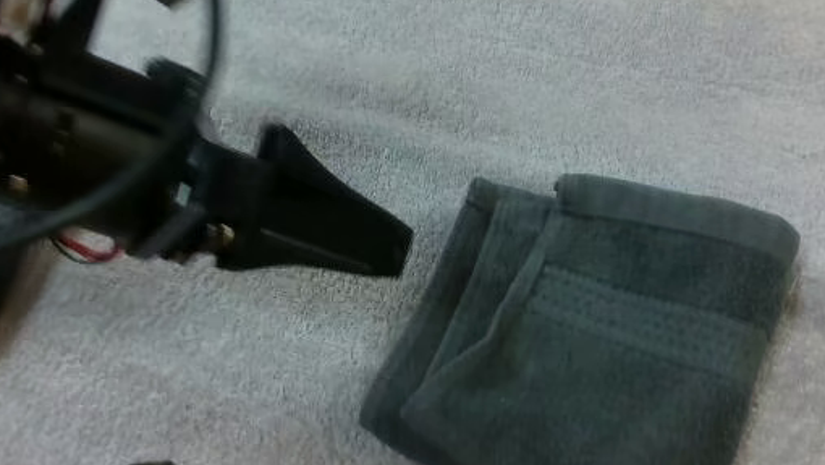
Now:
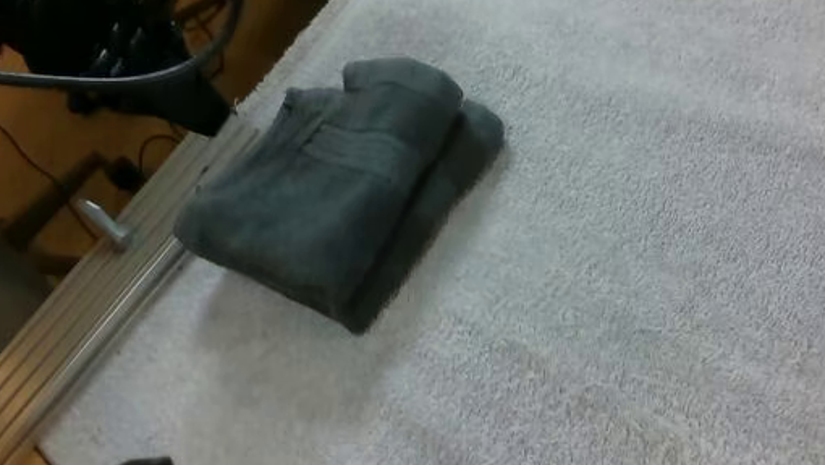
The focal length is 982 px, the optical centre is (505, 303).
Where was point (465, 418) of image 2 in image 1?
[84, 451]
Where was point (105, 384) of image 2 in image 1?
out of view
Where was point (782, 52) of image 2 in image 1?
[371, 61]
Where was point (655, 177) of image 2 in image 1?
hidden
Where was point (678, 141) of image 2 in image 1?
hidden
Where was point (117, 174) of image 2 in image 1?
out of view
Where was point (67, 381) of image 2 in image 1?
out of view
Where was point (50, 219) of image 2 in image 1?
out of view
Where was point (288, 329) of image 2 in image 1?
out of view
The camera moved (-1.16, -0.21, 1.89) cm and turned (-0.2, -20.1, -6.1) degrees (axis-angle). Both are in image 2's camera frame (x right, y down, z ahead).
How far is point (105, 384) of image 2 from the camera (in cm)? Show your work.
Same point in image 1: out of view, so can't triangulate
Depth ≈ 64.7 cm
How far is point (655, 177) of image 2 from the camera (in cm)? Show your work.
Same point in image 1: hidden, so can't triangulate
Depth ≈ 52.0 cm
